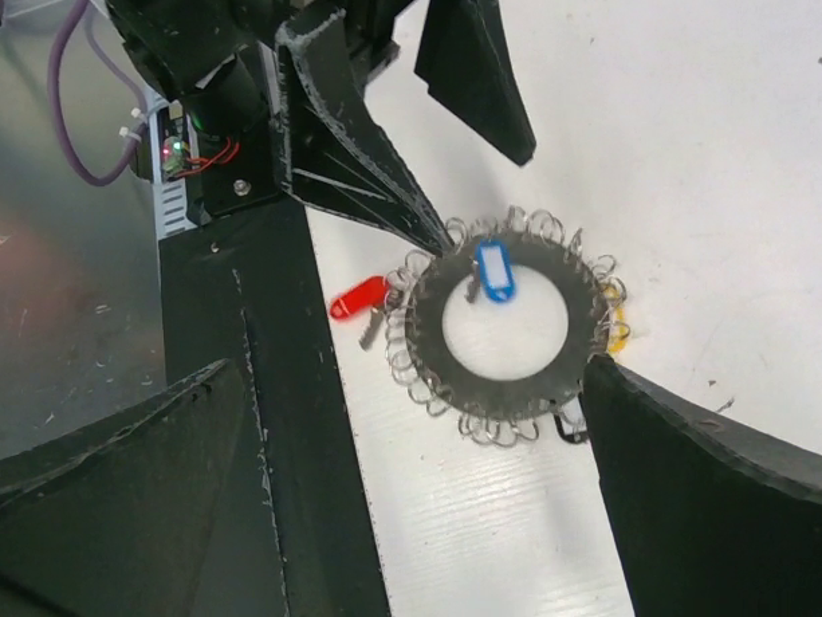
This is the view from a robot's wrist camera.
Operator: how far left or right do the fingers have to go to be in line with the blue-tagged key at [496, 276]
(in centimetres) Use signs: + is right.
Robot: 6
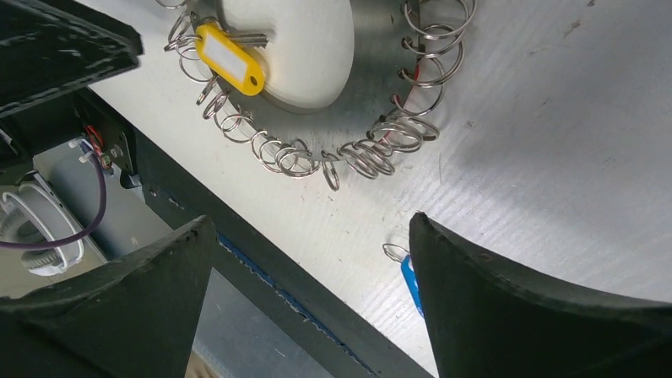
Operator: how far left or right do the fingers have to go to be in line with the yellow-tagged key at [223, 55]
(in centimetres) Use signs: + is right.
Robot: -5
